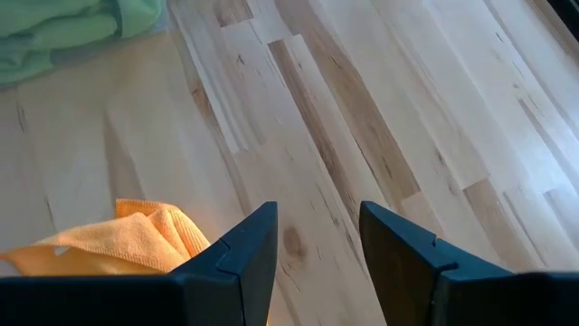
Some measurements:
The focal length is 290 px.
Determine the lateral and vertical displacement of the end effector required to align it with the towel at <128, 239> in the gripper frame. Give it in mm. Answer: Go 150mm to the left and 88mm down.
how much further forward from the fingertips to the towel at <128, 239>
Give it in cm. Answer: About 10.9cm.
